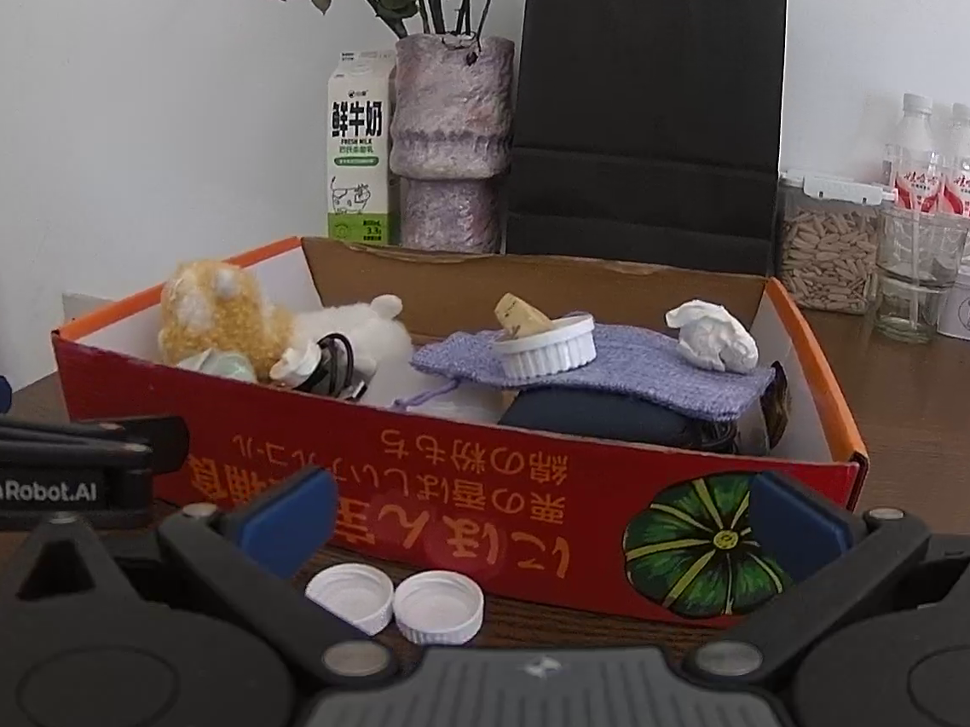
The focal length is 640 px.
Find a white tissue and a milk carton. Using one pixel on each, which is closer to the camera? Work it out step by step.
White tissue: pixel (716, 343), depth ≈ 25.9 cm
Milk carton: pixel (361, 82), depth ≈ 64.5 cm
Comparison: 25.9 < 64.5
Closer: white tissue
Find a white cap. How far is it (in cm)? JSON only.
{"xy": [437, 608], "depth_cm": 19.0}
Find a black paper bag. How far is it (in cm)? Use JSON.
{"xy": [650, 66], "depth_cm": 55.6}
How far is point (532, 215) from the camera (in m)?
0.62
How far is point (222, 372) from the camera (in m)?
0.25
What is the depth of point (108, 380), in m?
0.22
